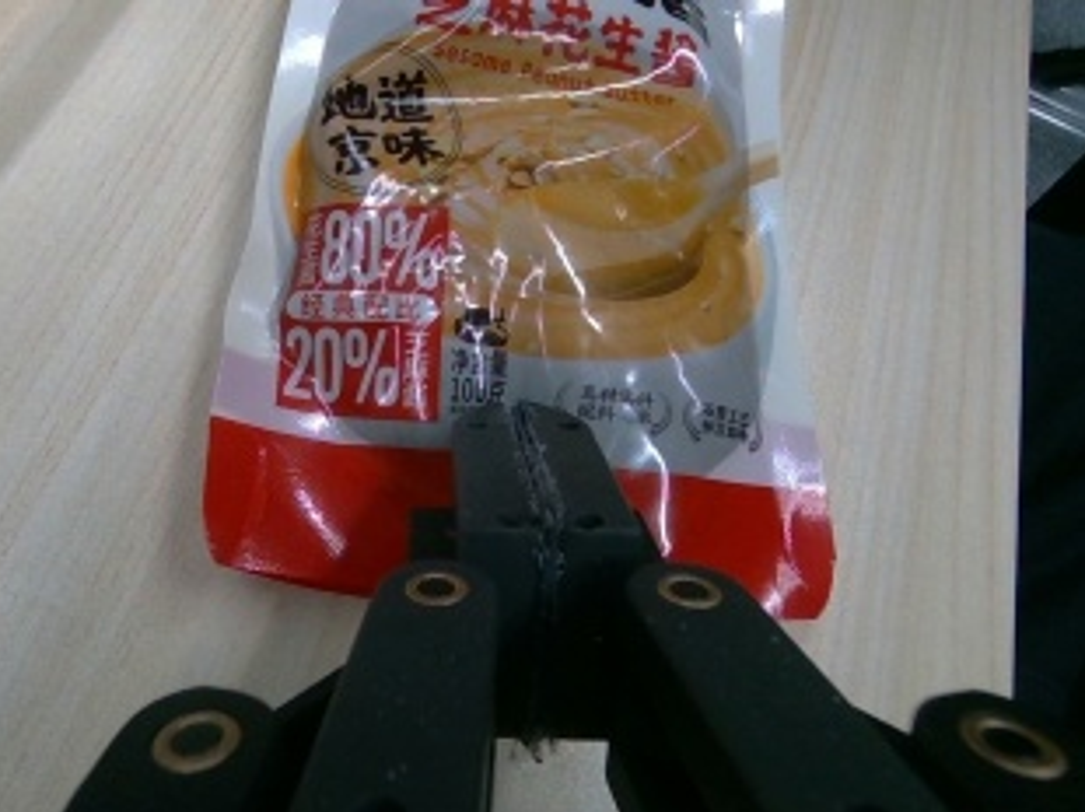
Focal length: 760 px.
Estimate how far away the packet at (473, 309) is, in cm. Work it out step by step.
True span ≈ 8.9 cm
Edge pixels: (229, 309), (789, 309)
Apparent span = 789 − 229 = 560 px
Distance = focal length × true span ÷ apparent span = 760 × 8.9 ÷ 560 = 12.1 cm
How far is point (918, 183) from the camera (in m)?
0.151
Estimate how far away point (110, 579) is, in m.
0.101
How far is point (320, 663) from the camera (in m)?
0.103
